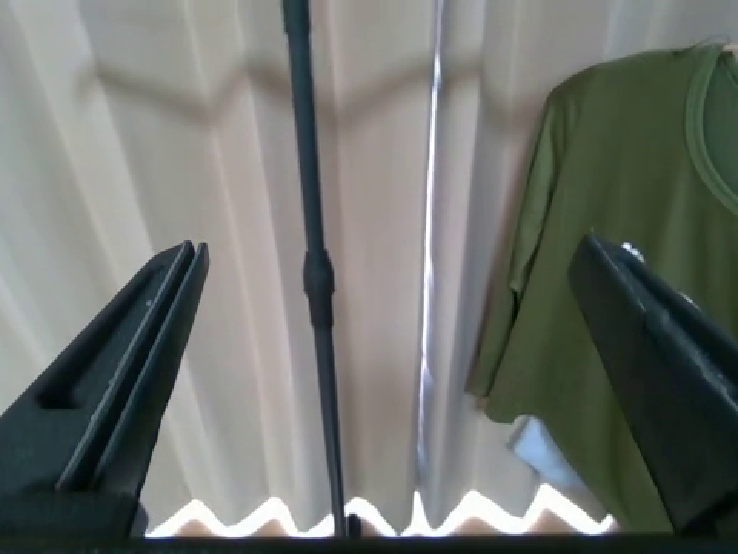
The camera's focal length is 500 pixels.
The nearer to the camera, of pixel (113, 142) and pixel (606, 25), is pixel (606, 25).
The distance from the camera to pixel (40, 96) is 0.535 m.
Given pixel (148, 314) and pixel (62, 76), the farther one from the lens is pixel (62, 76).
